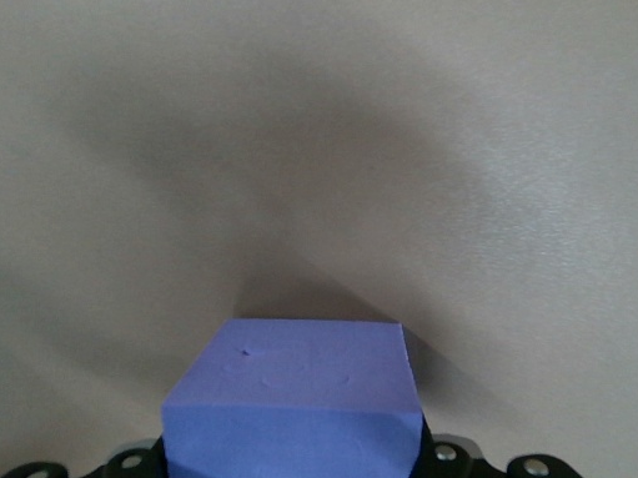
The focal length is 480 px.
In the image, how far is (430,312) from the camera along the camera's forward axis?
0.15m

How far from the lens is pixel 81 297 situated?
171mm

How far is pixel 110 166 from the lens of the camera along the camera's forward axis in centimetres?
16.0

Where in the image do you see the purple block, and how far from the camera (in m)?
[290,428], 0.108 m

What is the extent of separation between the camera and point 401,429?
107mm

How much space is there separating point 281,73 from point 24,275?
4.51 inches

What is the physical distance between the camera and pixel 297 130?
0.490 feet

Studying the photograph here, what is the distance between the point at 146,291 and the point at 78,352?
0.120 ft

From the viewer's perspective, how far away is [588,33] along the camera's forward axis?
0.13 m

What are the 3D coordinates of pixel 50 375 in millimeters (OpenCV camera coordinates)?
(-98, 50, 178)

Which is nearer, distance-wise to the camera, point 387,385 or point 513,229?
point 387,385

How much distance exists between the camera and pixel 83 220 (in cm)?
16.5

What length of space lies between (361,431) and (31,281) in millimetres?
131

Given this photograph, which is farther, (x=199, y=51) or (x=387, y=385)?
(x=199, y=51)

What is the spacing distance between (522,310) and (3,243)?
177 millimetres

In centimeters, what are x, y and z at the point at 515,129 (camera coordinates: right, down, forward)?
(5.8, -3.3, 14.1)

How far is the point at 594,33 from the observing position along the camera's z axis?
133 mm
